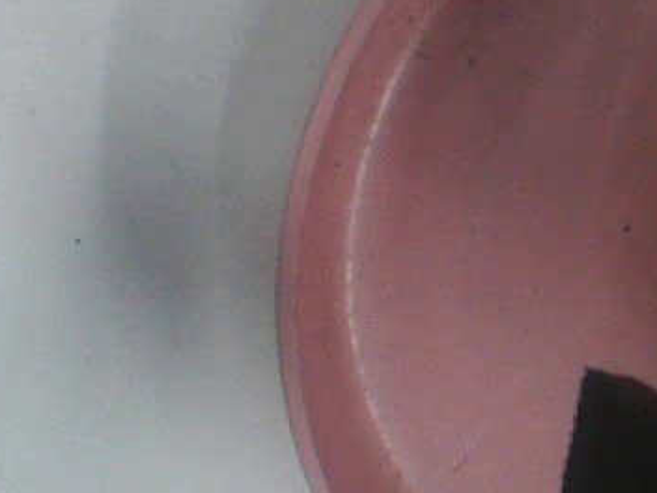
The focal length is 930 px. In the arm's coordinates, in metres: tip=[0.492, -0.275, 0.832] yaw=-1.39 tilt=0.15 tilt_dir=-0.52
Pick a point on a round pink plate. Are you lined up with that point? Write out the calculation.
Round pink plate: at (553, 75)
Spot straight below the gripper: (203, 267)
Error right in the image ~ 0.070 m
Error up in the image ~ 0.039 m
Image right, in the arm's axes = (cos(yaw), sin(yaw)) = (cos(-1.39), sin(-1.39)) = (0.180, -0.984)
Image up, in the arm's axes = (-sin(yaw), cos(yaw)) = (0.984, 0.180)
Move = error right * image right + error up * image up = 0.070 * (0.180, -0.984) + 0.039 * (0.984, 0.180) = (0.051, -0.062) m
New position = tip + move = (0.492, -0.275) + (0.051, -0.062) = (0.543, -0.337) m
Distance to move = sqrt(0.051**2 + (-0.062)**2) = 0.080 m
Lined up (within 0.02 m)? 0.080 >= 0.02, so no
